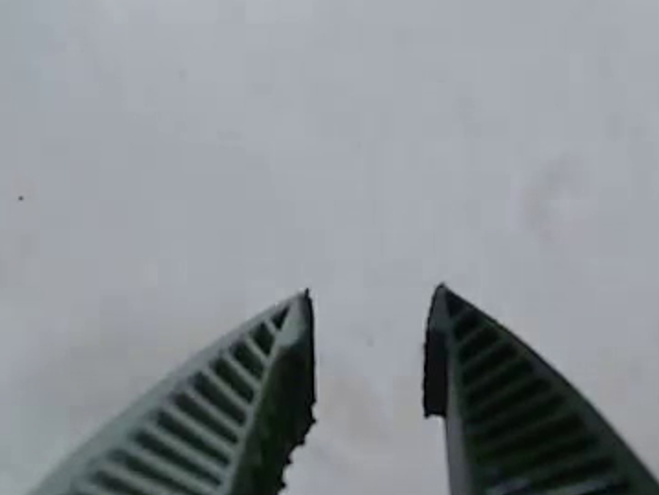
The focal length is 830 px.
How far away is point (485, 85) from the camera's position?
170 mm

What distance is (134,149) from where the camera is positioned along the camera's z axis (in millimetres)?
167

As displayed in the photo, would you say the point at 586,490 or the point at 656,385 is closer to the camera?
the point at 586,490

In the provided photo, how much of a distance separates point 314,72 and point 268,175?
2.3 cm

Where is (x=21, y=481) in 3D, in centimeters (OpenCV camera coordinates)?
(-6.0, 4.5, 17.1)

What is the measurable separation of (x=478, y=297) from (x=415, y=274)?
1.4cm

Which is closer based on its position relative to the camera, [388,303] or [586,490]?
[586,490]

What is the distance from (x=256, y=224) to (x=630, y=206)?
0.256 feet

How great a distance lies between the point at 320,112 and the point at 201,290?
0.142 feet

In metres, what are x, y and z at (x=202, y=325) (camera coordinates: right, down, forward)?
(-0.025, 0.015, 0.171)

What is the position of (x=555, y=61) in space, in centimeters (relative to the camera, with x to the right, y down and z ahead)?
(4.7, -3.9, 17.1)

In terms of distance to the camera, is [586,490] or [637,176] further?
[637,176]

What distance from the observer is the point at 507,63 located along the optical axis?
6.71 inches

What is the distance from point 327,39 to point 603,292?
3.05 inches

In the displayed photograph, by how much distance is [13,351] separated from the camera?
0.555 ft

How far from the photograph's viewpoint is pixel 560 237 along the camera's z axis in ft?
0.570

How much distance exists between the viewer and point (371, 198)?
17.1 cm

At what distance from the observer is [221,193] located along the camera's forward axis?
0.169m

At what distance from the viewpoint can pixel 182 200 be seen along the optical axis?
6.64 inches

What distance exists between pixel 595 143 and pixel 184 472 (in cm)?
11.5

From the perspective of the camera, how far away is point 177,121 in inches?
6.59
